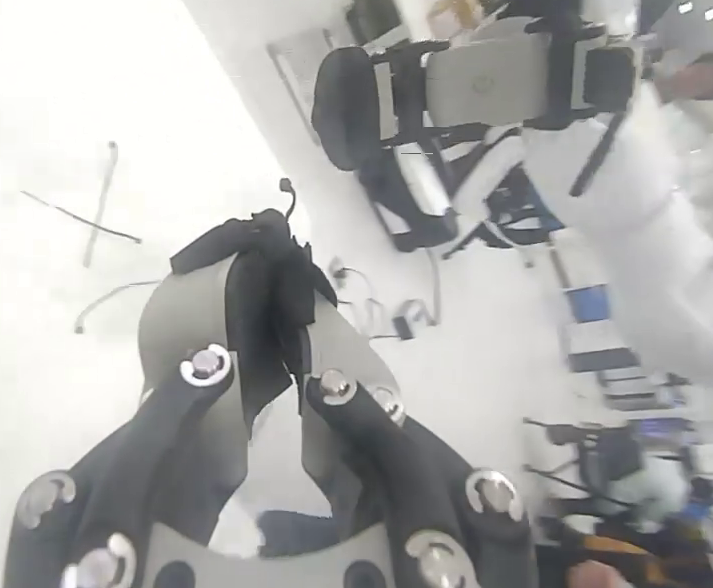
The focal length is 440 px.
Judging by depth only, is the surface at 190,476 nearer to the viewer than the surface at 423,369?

yes

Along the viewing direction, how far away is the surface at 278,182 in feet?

~1.9 feet

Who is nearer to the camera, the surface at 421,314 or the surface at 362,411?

the surface at 362,411

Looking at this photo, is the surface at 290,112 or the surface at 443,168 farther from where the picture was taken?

the surface at 443,168

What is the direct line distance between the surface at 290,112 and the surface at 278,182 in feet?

~5.1 feet

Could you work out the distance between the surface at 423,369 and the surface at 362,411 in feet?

~7.9 feet

